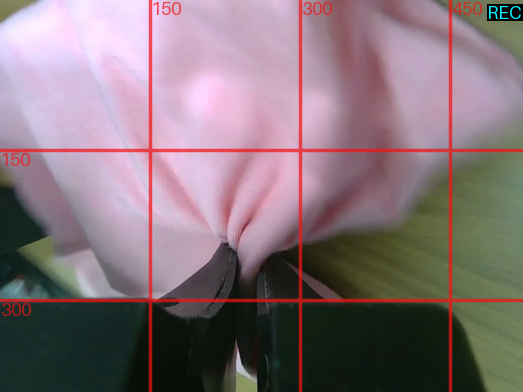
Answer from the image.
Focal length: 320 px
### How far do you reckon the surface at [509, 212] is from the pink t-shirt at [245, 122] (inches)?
3.5 in

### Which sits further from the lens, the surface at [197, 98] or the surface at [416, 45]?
the surface at [197, 98]

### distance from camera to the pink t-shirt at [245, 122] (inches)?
4.6 in

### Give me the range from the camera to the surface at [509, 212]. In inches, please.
3.7 in

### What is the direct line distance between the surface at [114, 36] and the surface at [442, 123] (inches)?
4.9 in

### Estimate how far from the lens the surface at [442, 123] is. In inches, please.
3.5 in

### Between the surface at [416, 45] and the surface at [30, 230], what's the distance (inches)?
9.0 in

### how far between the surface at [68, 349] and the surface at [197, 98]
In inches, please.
4.2 in

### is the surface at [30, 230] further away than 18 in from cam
no

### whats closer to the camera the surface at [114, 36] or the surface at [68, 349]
the surface at [68, 349]

